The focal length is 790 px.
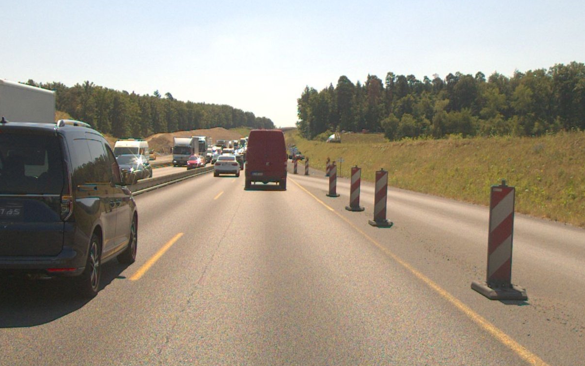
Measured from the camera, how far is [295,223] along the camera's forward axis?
17834 millimetres

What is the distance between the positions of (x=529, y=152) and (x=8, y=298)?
33.8 meters

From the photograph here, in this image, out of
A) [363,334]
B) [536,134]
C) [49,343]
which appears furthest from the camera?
[536,134]

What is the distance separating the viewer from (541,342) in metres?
6.66

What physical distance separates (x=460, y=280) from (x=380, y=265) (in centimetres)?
152

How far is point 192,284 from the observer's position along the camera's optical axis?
9.35 meters

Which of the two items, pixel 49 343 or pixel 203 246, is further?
pixel 203 246

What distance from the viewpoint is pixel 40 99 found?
750 inches

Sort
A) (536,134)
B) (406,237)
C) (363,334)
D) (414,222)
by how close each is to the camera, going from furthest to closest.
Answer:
(536,134) > (414,222) > (406,237) > (363,334)

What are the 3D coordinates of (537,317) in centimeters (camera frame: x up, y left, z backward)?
(-123, -235, -764)

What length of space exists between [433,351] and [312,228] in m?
10.6

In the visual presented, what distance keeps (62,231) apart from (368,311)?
10.0 feet

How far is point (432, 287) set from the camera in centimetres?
937

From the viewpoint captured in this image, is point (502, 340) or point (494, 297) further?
point (494, 297)

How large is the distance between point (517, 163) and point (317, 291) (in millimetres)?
31022

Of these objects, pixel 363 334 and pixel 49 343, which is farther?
pixel 363 334

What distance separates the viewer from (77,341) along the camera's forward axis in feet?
21.8

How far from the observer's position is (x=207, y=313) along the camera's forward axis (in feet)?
24.8

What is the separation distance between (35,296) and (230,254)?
18.2 feet

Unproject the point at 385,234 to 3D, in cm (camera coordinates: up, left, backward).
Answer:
(-97, -183, -1560)

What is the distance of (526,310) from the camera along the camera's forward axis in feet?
26.2

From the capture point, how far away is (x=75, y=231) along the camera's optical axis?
7.21 metres

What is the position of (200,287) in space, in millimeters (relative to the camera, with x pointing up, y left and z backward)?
(-1150, 1071, -9157)
